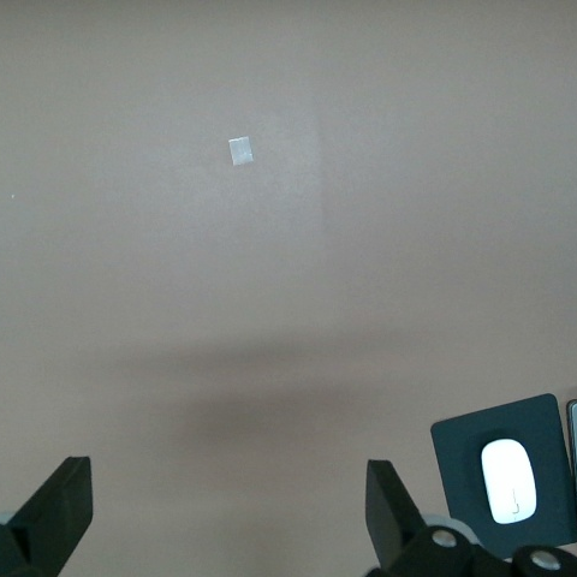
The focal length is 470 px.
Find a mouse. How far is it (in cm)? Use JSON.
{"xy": [510, 480], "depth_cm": 57.3}
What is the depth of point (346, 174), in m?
0.55
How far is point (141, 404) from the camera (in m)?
0.58
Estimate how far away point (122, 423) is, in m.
0.59
